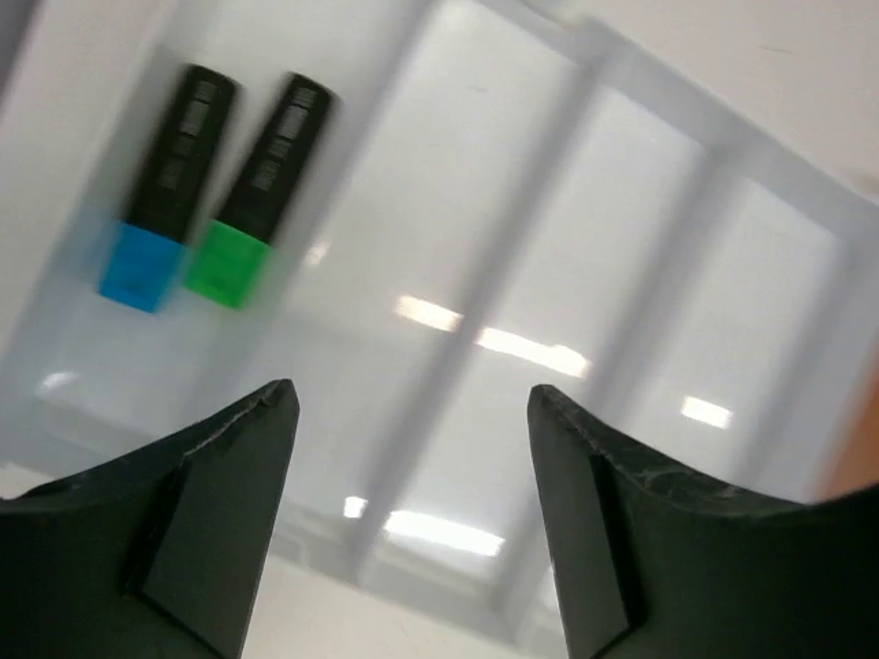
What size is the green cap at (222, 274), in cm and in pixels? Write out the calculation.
Actual size ≈ 3.0 cm
Endpoints: (212, 298), (242, 232)
Apparent size = √((242 - 212)² + (298 - 232)²) = 72 px
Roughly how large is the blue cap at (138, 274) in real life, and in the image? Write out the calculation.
Actual size ≈ 3.1 cm
Endpoints: (128, 305), (153, 234)
Apparent size = √((153 - 128)² + (305 - 234)²) = 75 px
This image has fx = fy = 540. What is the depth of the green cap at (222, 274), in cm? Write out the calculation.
Distance from the camera = focal length × actual size / apparent size = 540 × 3.0 / 72 = 22.5 cm
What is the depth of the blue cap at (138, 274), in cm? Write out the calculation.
Distance from the camera = focal length × actual size / apparent size = 540 × 3.1 / 75 = 22.3 cm
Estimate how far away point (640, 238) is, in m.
0.266
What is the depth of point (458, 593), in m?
0.262
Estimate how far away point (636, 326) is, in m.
0.269
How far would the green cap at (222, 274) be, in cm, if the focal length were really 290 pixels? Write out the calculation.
Distance from the camera = focal length × actual size / apparent size = 290 × 3.0 / 72 = 12.1 cm
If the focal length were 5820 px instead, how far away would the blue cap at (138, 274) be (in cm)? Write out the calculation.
Distance from the camera = focal length × actual size / apparent size = 5820 × 3.1 / 75 = 240.6 cm
